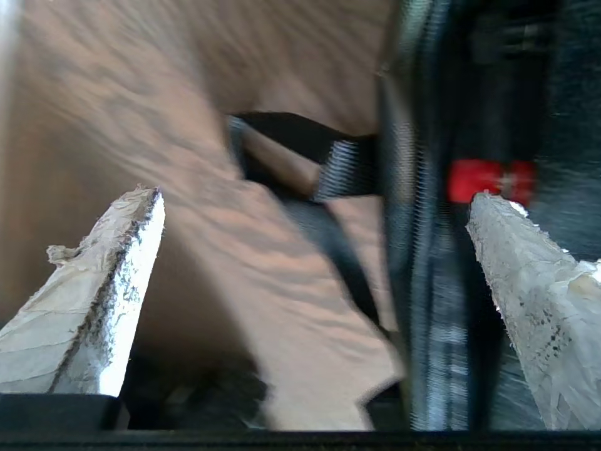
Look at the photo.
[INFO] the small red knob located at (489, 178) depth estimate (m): 0.137
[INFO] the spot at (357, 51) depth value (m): 0.256
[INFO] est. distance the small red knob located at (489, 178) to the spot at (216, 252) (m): 0.283
